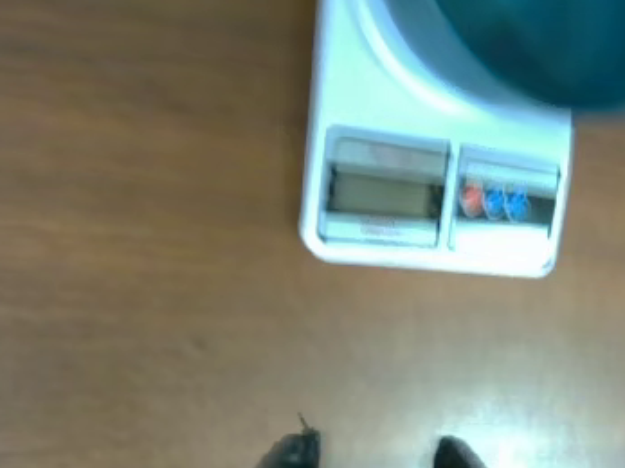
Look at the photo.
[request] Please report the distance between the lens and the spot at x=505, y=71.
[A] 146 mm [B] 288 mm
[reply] B
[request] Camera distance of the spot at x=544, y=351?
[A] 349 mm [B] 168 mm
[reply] A
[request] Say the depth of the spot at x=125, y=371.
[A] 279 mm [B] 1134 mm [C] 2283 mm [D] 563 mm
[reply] A
